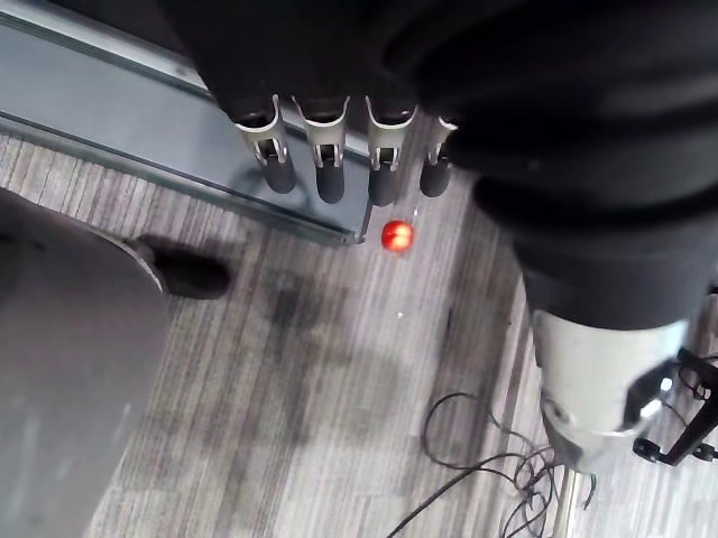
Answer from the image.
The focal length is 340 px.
<question>Tell me the distance from the viewpoint to the spot at pixel (642, 379).
1. 9.8 cm
2. 5.4 cm</question>
<answer>1.</answer>
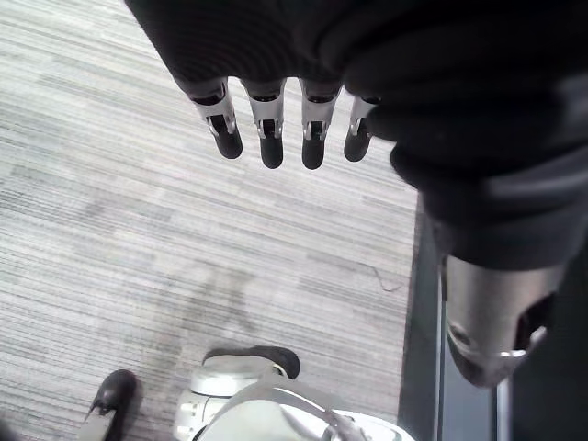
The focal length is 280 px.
<question>Tell me the distance from the viewpoint to the spot at pixel (51, 294).
1. 26.1 cm
2. 54.1 cm
3. 112.3 cm
4. 12.6 cm</question>
<answer>2.</answer>
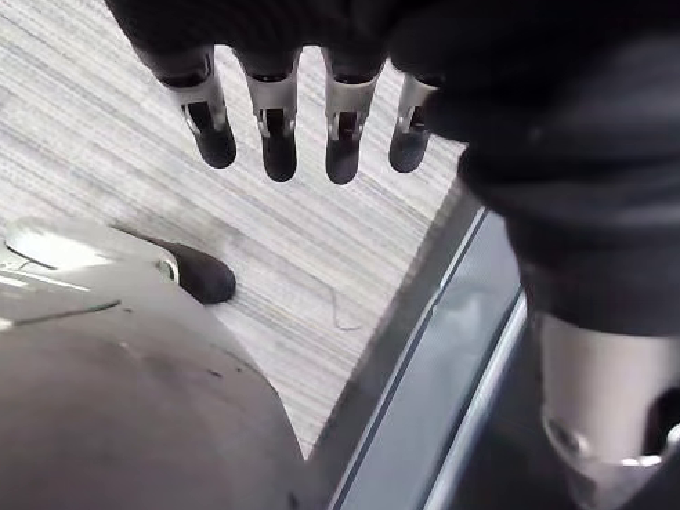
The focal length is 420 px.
<question>Tell me the distance from the viewpoint to the spot at pixel (55, 94).
1. 53.5 cm
2. 28.0 cm
3. 102.4 cm</question>
<answer>1.</answer>
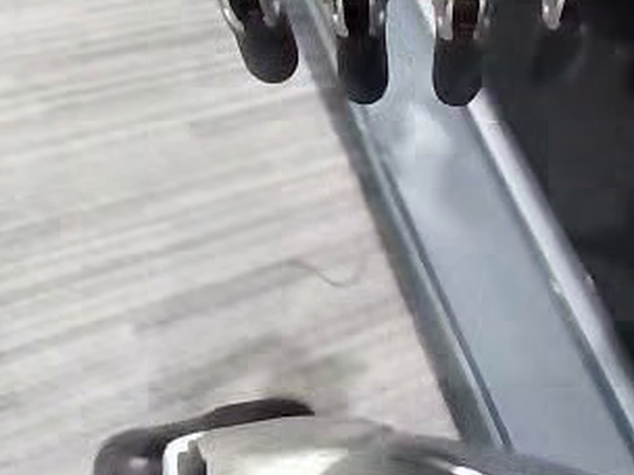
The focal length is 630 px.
<question>Tell me the distance from the viewpoint to the spot at pixel (115, 1).
1. 24.2 cm
2. 78.6 cm
3. 43.6 cm
4. 13.5 cm</question>
<answer>2.</answer>
